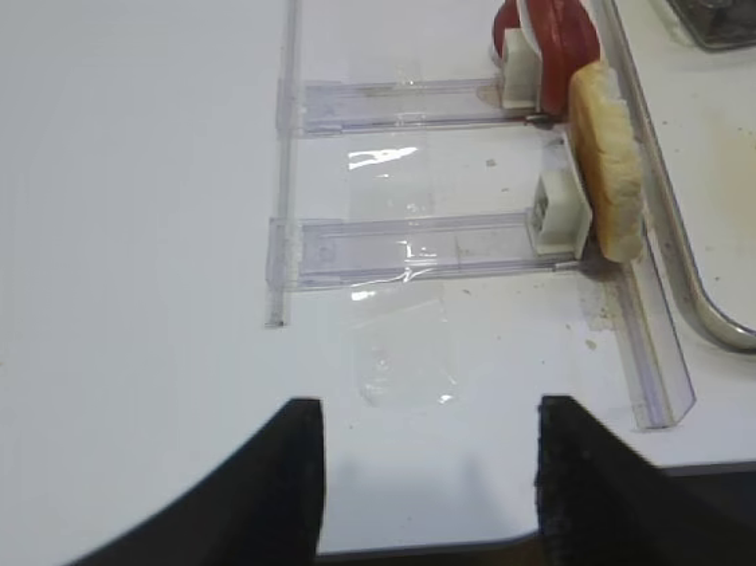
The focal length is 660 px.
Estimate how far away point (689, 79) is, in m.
0.394
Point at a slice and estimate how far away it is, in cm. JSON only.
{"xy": [603, 133], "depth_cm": 26.1}
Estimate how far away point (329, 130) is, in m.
0.377
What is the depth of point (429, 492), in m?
0.274
